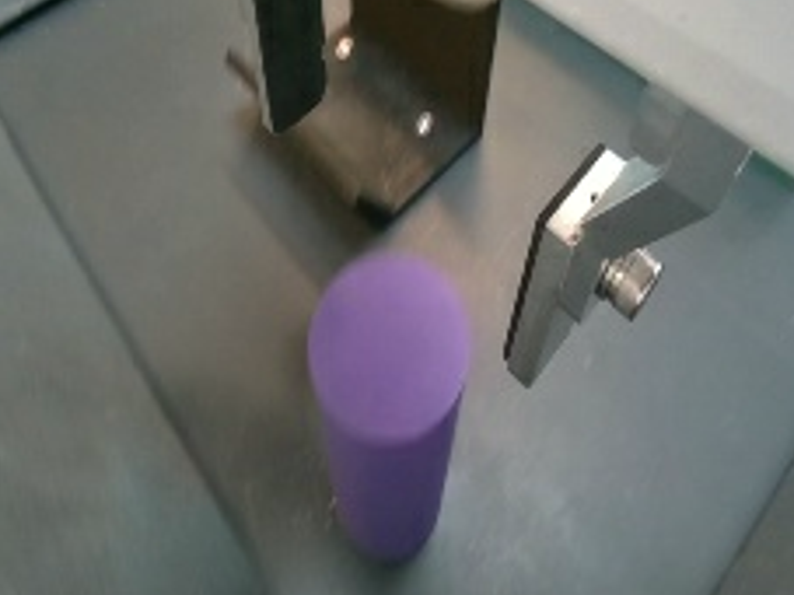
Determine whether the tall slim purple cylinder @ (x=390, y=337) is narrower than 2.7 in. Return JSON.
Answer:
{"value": true}
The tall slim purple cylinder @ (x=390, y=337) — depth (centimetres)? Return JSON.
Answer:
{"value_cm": 16.8}
